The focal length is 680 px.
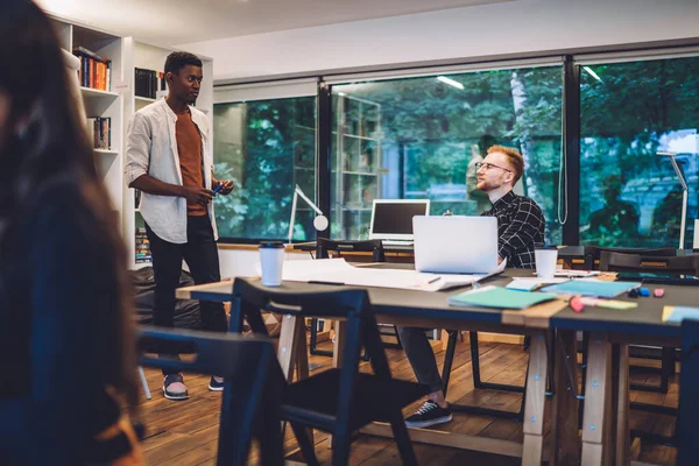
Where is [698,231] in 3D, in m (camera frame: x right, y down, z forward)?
(2.05, -0.01, 3.98)

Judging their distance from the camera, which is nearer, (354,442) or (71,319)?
(71,319)

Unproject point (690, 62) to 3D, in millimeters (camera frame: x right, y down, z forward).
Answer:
(2433, -1219, 4836)

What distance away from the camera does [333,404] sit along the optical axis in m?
1.62

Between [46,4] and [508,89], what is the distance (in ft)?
12.0

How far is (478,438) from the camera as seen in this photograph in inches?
86.4

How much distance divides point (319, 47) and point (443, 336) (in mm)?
2756

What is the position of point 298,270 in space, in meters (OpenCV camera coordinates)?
(-0.15, 0.12, 2.06)

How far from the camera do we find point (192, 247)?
316cm

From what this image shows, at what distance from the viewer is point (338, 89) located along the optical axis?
242 inches

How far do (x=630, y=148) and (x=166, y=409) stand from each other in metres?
3.82

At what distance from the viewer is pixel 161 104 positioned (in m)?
3.17

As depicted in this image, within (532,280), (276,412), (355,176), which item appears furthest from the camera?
(355,176)

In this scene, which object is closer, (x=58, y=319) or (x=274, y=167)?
(x=58, y=319)

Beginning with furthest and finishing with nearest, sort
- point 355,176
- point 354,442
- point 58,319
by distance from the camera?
point 355,176
point 354,442
point 58,319

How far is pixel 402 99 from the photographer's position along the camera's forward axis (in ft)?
19.6

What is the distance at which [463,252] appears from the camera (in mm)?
2111

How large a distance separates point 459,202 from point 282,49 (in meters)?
2.06

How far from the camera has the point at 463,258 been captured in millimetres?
2117

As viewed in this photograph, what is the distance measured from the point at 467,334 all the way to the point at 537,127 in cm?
174

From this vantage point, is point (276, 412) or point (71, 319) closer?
point (71, 319)

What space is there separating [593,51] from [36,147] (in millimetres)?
4939

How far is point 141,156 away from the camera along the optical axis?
3.07 meters
